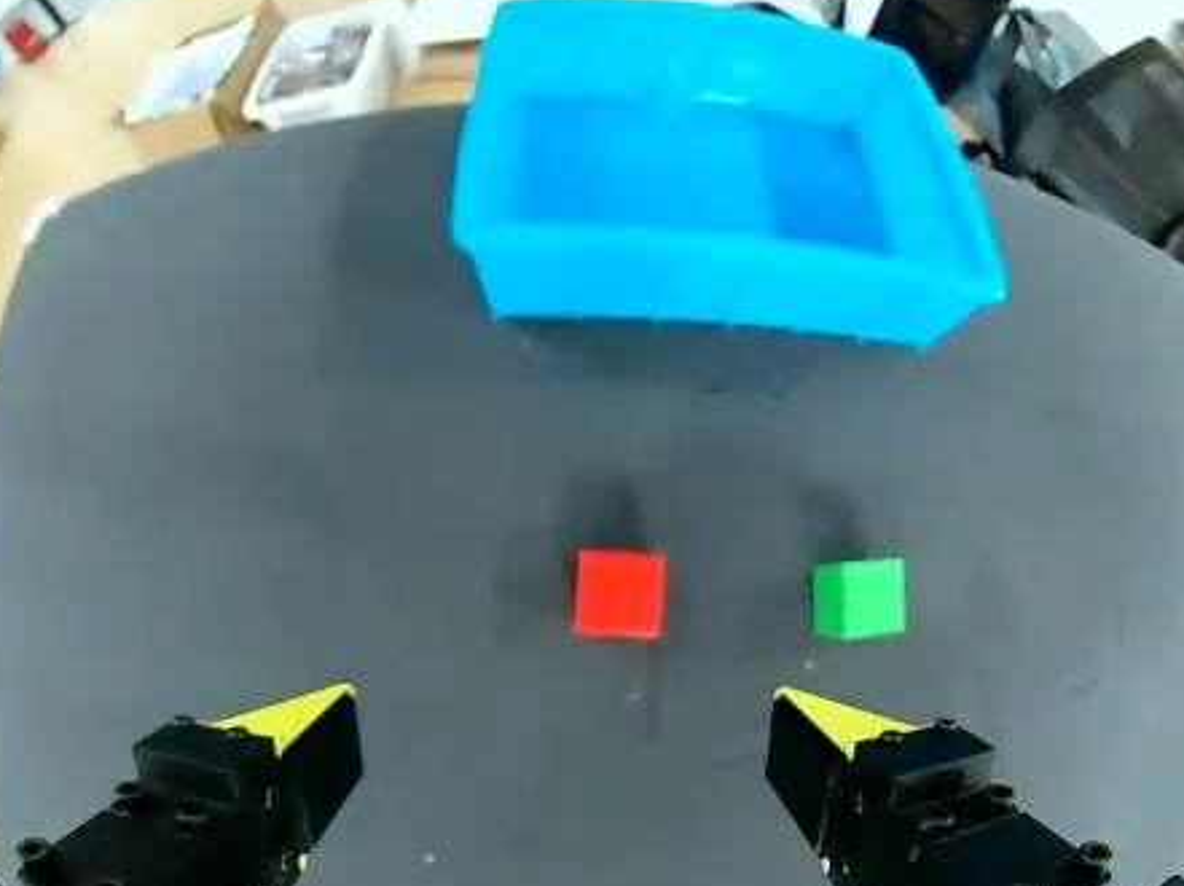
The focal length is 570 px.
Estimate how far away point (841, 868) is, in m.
0.063
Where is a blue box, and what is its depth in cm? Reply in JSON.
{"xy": [696, 165], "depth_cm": 26.2}
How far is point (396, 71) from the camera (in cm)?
115.9
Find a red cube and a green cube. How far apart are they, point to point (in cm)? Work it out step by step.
Red cube: pixel (621, 583), depth ≈ 19.9 cm
Green cube: pixel (857, 602), depth ≈ 19.7 cm
Difference in the image plane ≈ 9.5 cm
Depth difference = 19.9 − 19.7 = 0.2 cm
Straight-line distance = √(difference in the image plane² + depth difference²) = √(9.5² + 0.2²) = 9.5 cm
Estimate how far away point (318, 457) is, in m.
0.237
